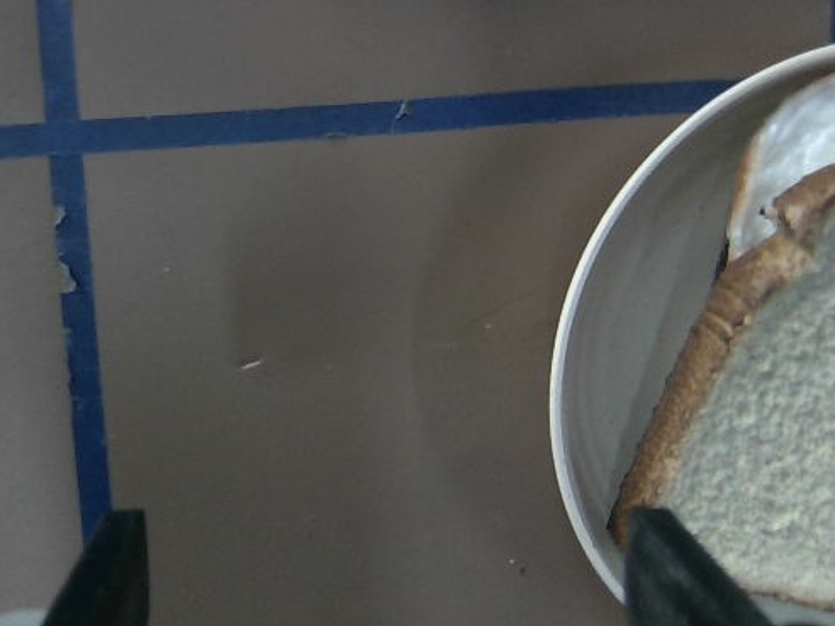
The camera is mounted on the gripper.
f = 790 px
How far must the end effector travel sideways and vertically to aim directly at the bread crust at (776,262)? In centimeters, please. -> right: 10.5 cm, up: 4.9 cm
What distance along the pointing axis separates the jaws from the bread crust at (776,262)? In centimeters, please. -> 4.5 cm
